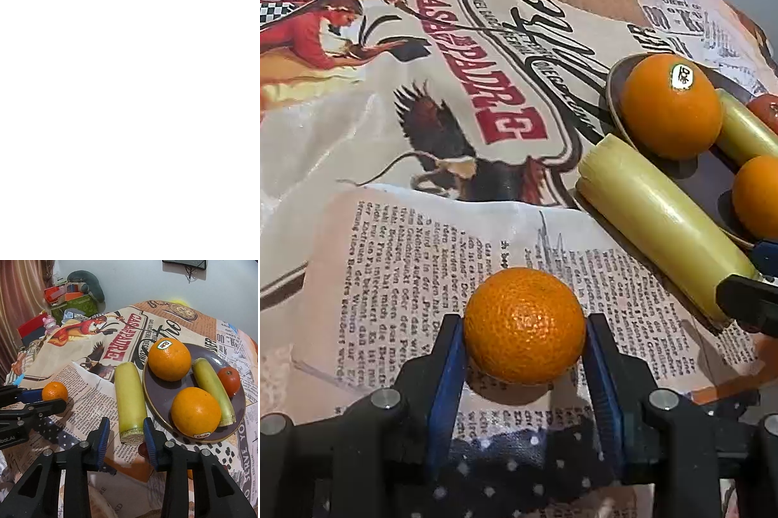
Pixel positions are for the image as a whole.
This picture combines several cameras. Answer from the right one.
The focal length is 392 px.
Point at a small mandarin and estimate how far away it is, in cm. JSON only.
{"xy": [525, 325], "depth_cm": 9.9}
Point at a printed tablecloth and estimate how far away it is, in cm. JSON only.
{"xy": [272, 172], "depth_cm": 16.2}
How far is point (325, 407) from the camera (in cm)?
11.0
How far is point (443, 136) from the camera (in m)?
0.197
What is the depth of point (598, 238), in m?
0.184
